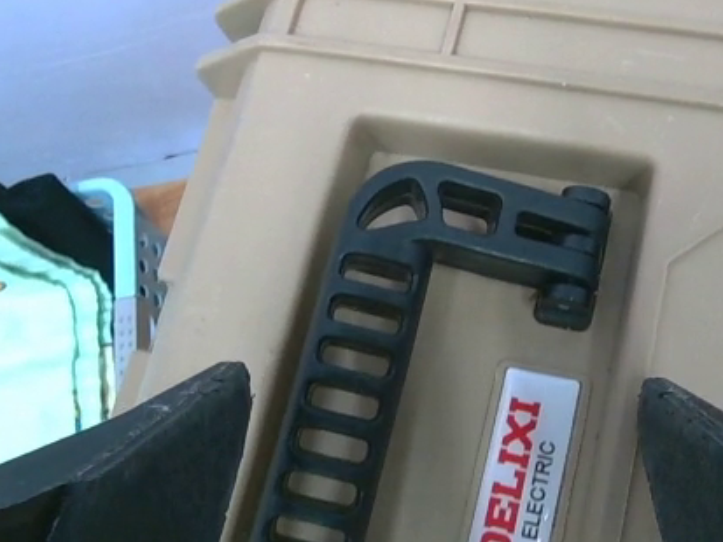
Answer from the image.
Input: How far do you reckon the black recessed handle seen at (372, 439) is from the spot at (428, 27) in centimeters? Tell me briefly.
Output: About 11.1cm.
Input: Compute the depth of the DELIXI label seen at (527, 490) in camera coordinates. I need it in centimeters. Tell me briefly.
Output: Maybe 15.1cm.
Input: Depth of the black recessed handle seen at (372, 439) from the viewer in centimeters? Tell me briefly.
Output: Its depth is about 15.2cm.
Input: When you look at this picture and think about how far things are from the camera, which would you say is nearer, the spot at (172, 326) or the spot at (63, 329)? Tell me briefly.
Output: It's the spot at (172, 326).
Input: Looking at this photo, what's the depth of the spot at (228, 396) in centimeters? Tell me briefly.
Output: Roughly 14.0cm from the viewpoint.
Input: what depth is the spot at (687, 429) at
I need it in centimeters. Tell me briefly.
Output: Roughly 11.2cm from the viewpoint.
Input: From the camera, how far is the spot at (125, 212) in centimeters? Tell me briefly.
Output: That's 36.5cm.
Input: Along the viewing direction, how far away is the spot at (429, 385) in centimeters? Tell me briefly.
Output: 15.9cm or so.
